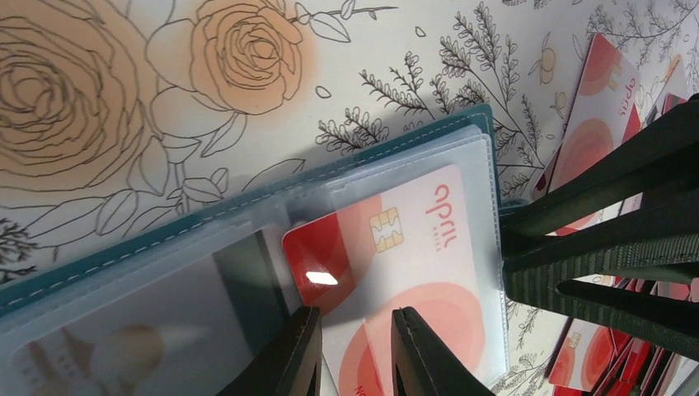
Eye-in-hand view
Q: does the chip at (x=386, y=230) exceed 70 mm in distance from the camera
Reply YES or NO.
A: YES
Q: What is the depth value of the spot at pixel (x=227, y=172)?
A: 85 mm, roughly.
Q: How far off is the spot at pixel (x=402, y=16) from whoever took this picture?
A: Roughly 102 mm from the viewpoint.
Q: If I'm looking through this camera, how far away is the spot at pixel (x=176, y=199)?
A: Roughly 80 mm.
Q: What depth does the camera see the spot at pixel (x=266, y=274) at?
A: I'd say 91 mm.
